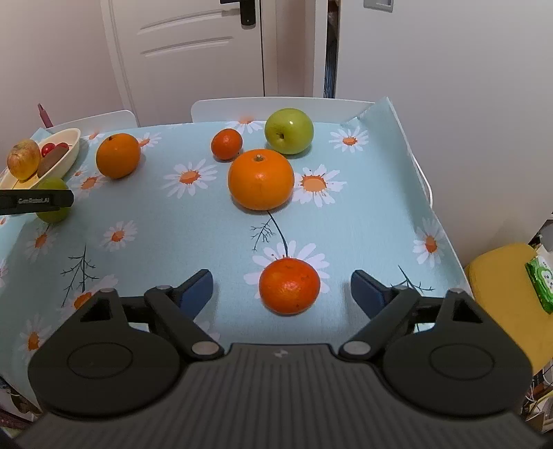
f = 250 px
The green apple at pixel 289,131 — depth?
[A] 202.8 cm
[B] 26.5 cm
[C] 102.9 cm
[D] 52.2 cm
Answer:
[B]
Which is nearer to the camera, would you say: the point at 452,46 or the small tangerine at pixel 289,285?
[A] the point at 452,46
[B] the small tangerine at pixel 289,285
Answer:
[B]
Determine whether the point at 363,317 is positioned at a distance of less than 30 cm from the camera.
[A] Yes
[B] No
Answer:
[A]
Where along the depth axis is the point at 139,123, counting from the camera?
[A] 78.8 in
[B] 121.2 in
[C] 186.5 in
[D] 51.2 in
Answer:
[D]
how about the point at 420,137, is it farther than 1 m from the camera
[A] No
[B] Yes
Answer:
[A]
